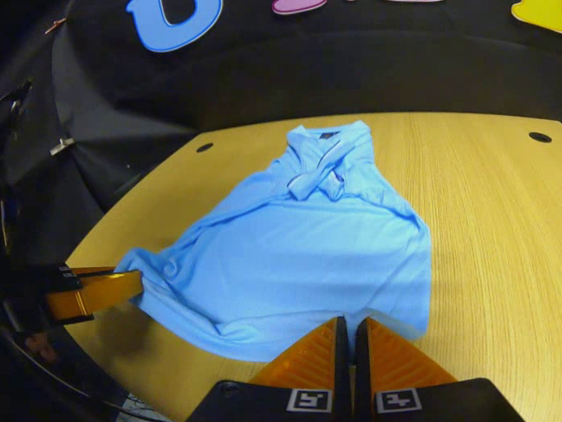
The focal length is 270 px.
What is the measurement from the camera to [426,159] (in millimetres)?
356

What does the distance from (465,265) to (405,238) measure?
2.88 inches

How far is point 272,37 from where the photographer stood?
463mm

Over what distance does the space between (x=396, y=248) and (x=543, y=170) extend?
0.987 ft

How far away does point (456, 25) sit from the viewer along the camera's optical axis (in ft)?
0.989

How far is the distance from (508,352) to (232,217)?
354 mm

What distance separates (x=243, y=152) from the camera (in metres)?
0.563

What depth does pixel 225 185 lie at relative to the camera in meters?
0.465

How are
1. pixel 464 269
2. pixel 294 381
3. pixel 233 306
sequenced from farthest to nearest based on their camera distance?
1. pixel 233 306
2. pixel 464 269
3. pixel 294 381

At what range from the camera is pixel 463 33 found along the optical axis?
30.9 centimetres

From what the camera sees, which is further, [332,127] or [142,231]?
[332,127]

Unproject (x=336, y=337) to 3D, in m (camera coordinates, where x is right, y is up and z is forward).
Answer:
(0.024, -0.074, 0.118)

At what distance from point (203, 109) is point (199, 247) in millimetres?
567

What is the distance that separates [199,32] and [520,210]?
0.730m

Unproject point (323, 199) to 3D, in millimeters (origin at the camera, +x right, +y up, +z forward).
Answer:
(54, 17, 334)

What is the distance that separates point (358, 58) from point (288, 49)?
16.0cm

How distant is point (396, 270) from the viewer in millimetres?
220

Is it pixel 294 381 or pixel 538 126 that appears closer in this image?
pixel 294 381

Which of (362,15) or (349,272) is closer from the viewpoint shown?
(349,272)

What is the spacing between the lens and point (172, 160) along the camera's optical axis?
693mm

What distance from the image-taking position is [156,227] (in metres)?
0.422

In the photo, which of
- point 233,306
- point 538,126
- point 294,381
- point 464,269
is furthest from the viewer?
point 538,126

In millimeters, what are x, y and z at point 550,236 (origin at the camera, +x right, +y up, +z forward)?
(283, -35, 164)
